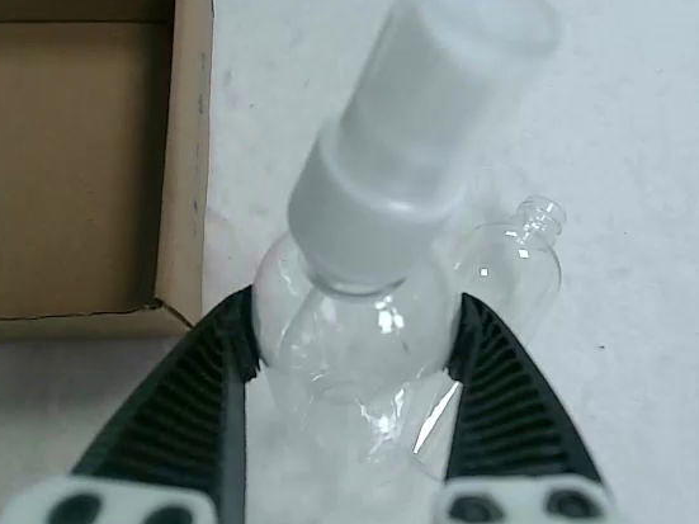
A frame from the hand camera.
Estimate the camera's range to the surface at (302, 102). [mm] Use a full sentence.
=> The z-distance from the camera to the surface at (302, 102) is 238 mm.
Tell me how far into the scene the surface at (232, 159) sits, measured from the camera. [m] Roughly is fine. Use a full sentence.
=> In this image, the depth of the surface at (232, 159) is roughly 0.23 m.
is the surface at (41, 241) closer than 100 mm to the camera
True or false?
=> False
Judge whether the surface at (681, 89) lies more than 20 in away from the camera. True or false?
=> False
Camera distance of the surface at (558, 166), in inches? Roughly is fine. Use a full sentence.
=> From the lens, the surface at (558, 166) is about 9 in away.
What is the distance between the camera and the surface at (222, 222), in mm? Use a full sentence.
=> The surface at (222, 222) lies at roughly 223 mm from the camera.
